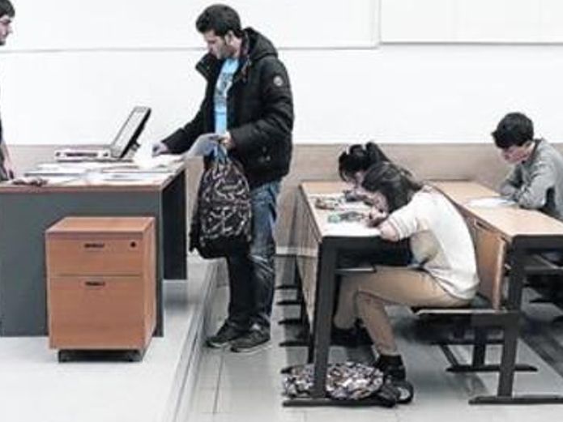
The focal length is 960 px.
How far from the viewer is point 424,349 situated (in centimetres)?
492

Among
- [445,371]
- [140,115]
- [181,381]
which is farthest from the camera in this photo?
[140,115]

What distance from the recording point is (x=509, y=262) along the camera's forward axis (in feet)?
13.3

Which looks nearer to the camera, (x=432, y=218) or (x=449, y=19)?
(x=432, y=218)

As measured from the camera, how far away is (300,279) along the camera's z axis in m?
5.55

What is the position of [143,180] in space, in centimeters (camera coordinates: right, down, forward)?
(-62, -14, 433)

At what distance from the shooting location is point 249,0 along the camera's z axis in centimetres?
613

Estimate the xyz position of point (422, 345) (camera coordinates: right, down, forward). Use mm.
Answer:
(716, 687, 4987)

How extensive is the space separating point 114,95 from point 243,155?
6.57ft

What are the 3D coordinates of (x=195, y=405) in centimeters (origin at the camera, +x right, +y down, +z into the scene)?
(-36, 81, 398)

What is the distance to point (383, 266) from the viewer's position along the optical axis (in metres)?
4.17

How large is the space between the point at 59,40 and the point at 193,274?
1.78 m

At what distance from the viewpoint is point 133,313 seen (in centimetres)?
384

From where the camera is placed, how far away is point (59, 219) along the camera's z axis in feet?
13.7

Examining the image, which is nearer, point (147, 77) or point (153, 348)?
point (153, 348)

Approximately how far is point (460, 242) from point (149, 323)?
132cm

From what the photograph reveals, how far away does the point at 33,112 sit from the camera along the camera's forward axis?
20.4ft

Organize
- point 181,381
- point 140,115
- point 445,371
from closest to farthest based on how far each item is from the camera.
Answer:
point 181,381 < point 445,371 < point 140,115

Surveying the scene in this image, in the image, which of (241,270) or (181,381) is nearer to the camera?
(181,381)

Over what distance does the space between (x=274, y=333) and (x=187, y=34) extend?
6.98 ft

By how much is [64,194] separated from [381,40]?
276cm

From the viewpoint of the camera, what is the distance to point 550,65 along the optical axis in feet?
20.7

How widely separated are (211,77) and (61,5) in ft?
6.22
